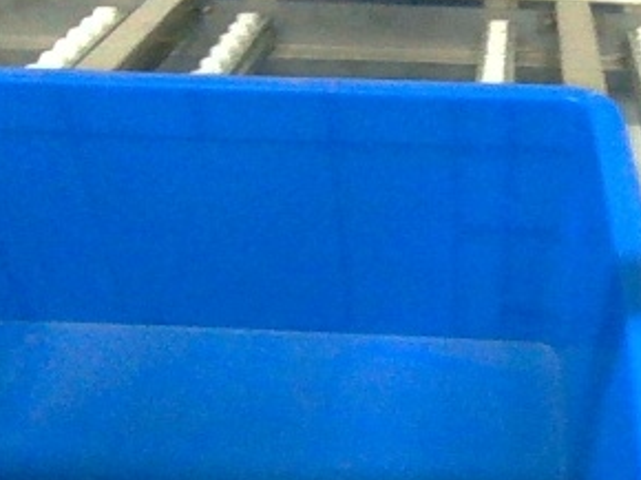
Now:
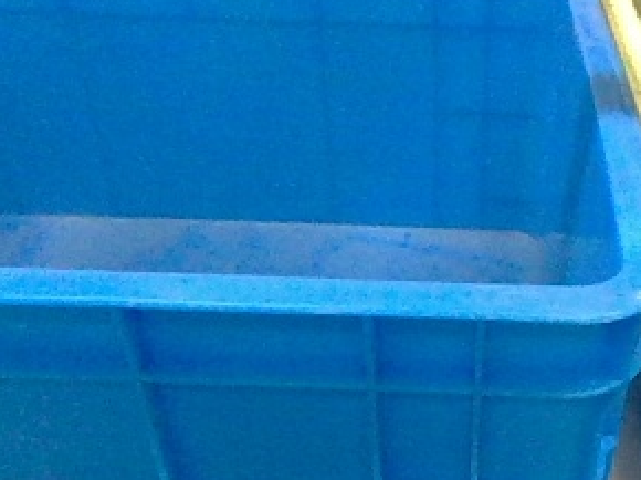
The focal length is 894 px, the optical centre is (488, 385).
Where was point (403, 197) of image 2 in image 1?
[420, 308]
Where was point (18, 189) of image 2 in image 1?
[25, 296]
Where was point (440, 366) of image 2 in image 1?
out of view
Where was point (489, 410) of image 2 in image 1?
out of view
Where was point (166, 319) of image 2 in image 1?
out of view
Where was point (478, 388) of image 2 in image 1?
out of view
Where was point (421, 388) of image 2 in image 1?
out of view
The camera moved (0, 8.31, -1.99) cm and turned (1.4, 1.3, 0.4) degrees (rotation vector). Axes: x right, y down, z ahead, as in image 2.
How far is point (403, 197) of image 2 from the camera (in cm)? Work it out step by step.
In image 1: (420, 308)
Lens distortion: small
Without the rotation = (420, 308) rotated by (-1.4, -1.3, -0.4) degrees = (399, 330)
Parallax in y = 330 - 197 = 133 px
Pixels from centre = 330 - 385 = -55 px
Depth = (focal length * move down - pixels from centre * move ahead) / parallax = (894 * 8.31 - (-55) * (-1.99)) / 133 = (7429.14 - 109.45) / 133 = 7319.69 / 133 = 55.0 cm
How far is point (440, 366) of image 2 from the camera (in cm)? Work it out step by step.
In image 1: out of view, so can't triangulate
Depth by eye ~ 23.5 cm
